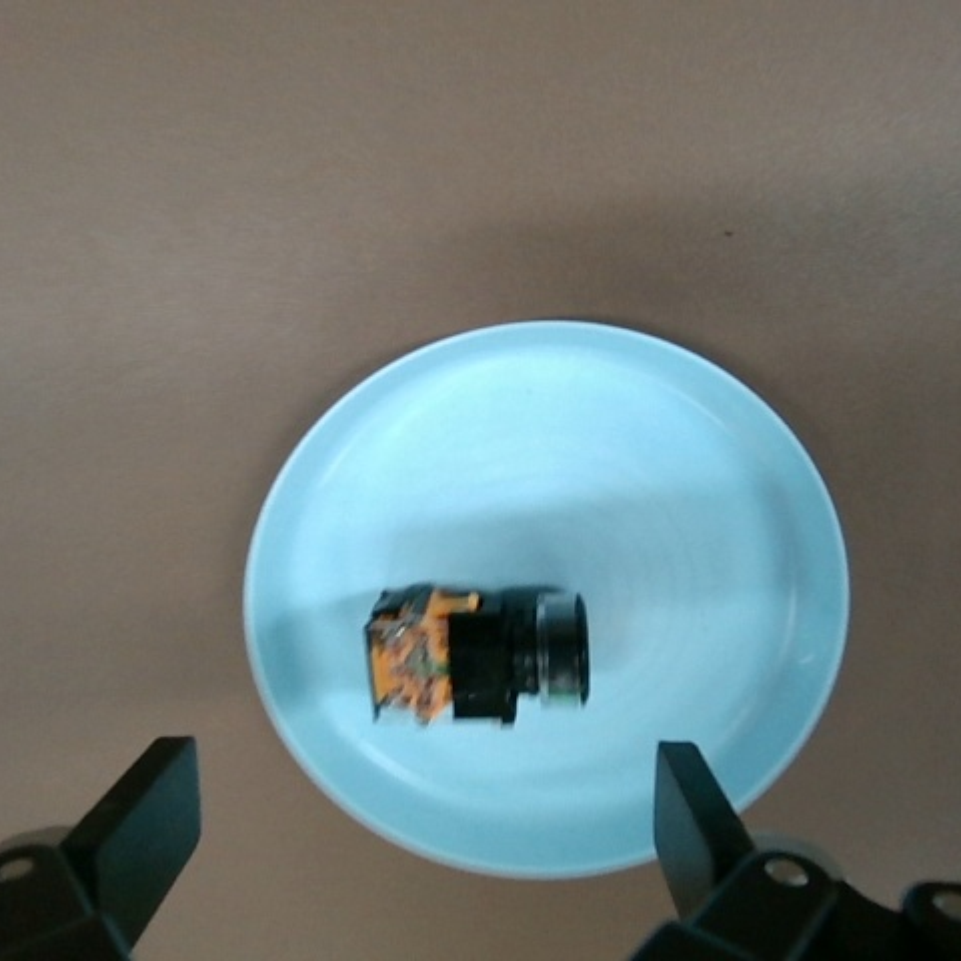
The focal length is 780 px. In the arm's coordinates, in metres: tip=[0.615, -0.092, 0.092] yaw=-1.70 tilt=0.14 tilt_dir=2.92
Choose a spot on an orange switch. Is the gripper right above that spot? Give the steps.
Orange switch: pixel (475, 655)
Where the gripper would land: (442, 645)
Gap right in the image ≈ 0.010 m
Gap up in the image ≈ -0.003 m
Image right, in the arm's axes = (cos(yaw), sin(yaw)) = (cos(-1.70), sin(-1.70)) = (-0.129, -0.992)
Image up, in the arm's axes = (-sin(yaw), cos(yaw)) = (0.992, -0.129)
Move = gap right · image right + gap up · image up = 0.010 · (-0.129, -0.992) + (-0.003) · (0.992, -0.129) = (-0.004, -0.010) m
Goal = tip + move = (0.615, -0.092) + (-0.004, -0.010) = (0.611, -0.102) m
Distance to move = √((-0.004)² + (-0.010)²) = 0.011 m
Lined up (within 0.02 m)? 0.011 < 0.02, so yes
